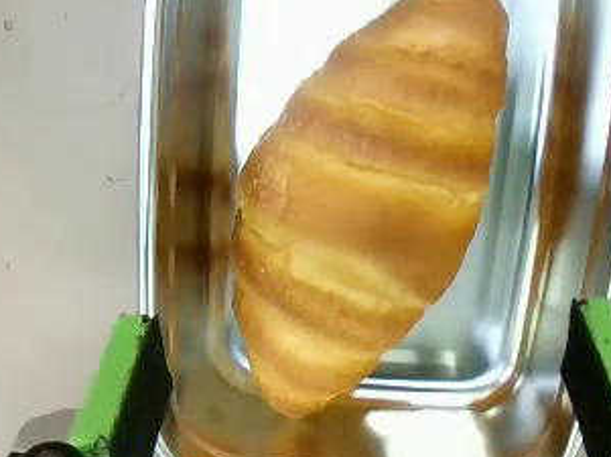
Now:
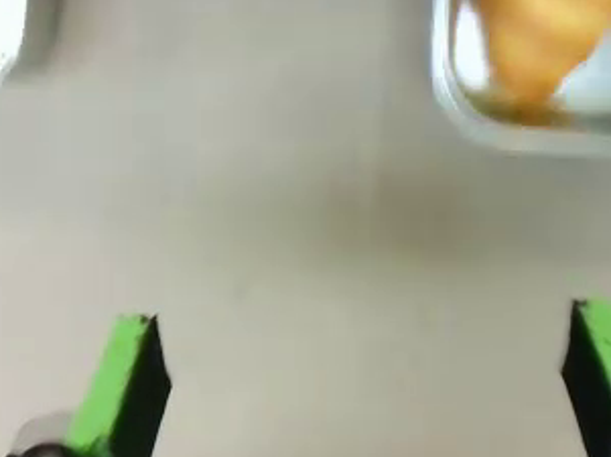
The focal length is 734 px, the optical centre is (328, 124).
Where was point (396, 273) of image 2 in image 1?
out of view
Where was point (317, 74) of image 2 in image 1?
[84, 348]
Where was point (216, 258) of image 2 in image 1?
out of view
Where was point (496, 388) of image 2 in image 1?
out of view
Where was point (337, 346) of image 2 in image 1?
out of view
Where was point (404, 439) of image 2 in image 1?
out of view
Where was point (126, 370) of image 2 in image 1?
on the gripper
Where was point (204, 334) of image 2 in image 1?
out of view
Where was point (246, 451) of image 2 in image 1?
out of view
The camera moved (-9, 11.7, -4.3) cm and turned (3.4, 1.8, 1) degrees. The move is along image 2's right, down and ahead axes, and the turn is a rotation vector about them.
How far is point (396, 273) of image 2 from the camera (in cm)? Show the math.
In image 1: out of view, so can't triangulate
Depth ≈ 29.3 cm
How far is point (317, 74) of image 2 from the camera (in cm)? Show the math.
In image 1: (84, 348)
Lens distortion: too large to triangulate
Depth ≈ 28.4 cm
